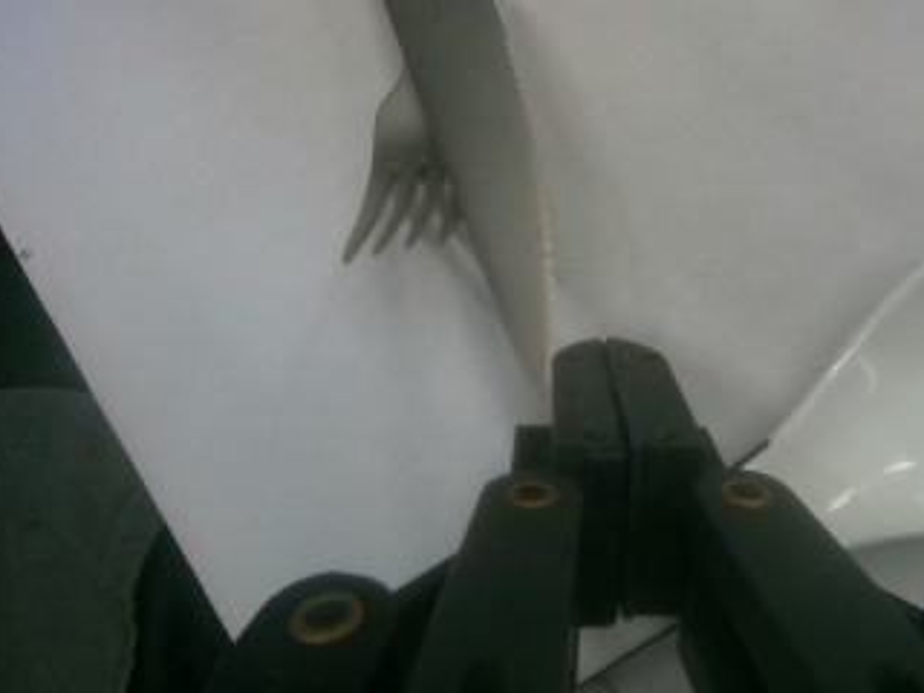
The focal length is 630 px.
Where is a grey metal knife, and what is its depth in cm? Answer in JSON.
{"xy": [449, 30], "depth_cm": 12.2}
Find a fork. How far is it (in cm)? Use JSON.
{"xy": [405, 166], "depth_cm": 12.8}
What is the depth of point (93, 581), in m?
0.17
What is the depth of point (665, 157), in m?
0.13
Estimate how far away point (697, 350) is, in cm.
11.5
